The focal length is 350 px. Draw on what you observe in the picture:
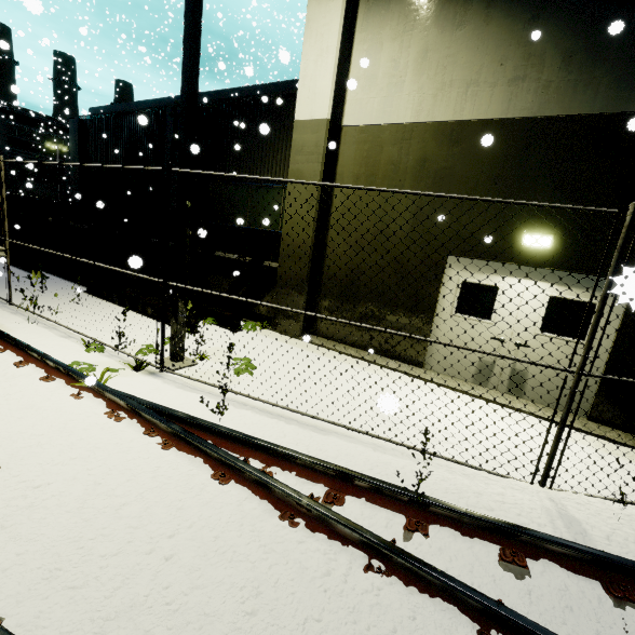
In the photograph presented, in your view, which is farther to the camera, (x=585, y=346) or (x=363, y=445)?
(x=363, y=445)

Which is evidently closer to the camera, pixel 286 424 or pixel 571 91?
pixel 286 424

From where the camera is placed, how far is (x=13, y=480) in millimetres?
2881

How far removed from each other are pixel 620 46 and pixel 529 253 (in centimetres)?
324

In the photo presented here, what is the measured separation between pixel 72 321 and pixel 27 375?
3.47 metres

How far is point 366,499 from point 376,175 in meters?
6.69

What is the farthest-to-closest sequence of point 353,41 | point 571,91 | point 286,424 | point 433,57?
point 353,41
point 433,57
point 571,91
point 286,424

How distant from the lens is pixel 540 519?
122 inches

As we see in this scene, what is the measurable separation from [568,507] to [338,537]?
8.25 feet

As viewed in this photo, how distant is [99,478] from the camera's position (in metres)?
3.00

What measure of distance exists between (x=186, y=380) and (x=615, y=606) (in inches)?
211

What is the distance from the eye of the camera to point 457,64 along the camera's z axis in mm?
6587

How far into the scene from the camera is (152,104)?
1027 inches

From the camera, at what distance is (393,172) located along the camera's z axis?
7.46 metres

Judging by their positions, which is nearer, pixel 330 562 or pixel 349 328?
pixel 330 562

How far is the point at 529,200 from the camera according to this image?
612 cm

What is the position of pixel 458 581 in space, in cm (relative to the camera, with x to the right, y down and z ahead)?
(95, 177, 223)

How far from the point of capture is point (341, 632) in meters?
2.00

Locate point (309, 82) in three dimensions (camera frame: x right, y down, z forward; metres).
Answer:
(-0.16, -5.20, 7.83)

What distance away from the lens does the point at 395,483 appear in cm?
336

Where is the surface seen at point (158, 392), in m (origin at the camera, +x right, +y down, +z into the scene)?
(-2.13, 1.02, 4.68)

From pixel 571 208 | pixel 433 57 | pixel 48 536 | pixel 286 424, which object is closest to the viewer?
pixel 48 536

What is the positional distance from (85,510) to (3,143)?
69702 mm
